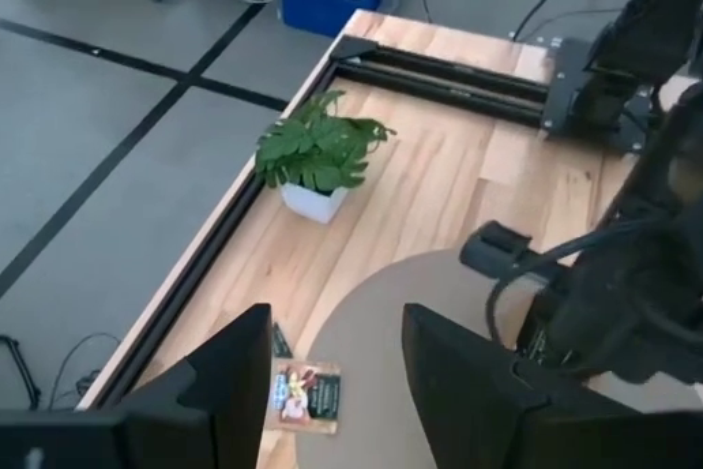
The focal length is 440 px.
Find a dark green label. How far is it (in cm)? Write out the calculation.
Location: (324, 394)
Edge pixels: (324, 375), (324, 419)
Size in the image = 419 - 375 = 44 px
True size: about 4.0 cm
Depth = focal length * true size / size in the image = 440 * 4.0 / 44 = 40.0 cm
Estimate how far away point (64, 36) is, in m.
2.304
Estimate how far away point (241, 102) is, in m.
1.950
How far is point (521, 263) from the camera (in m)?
0.282
